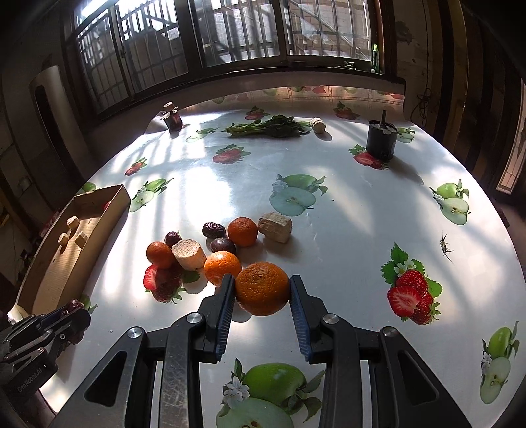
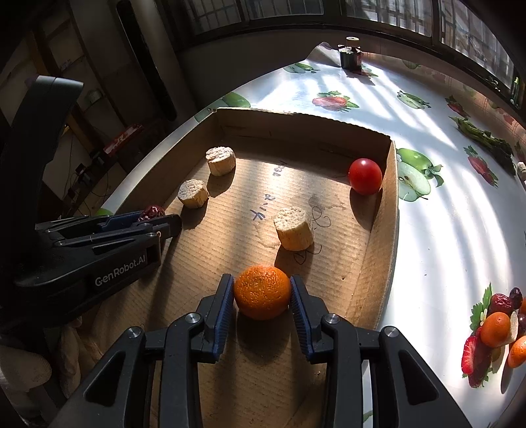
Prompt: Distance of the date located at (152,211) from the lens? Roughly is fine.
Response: 16 cm

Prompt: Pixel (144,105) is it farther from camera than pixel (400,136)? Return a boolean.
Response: True

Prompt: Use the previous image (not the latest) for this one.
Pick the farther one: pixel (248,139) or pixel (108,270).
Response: Pixel (248,139)

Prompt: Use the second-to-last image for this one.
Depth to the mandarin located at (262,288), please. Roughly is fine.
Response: 11 cm

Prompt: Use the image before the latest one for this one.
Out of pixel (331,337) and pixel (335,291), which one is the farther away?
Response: Pixel (335,291)

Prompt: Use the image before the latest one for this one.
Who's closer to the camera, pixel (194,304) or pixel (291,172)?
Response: Pixel (194,304)

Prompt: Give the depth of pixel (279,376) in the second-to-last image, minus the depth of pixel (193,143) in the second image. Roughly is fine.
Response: -8 cm

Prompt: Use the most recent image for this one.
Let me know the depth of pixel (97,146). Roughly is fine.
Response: 121 cm

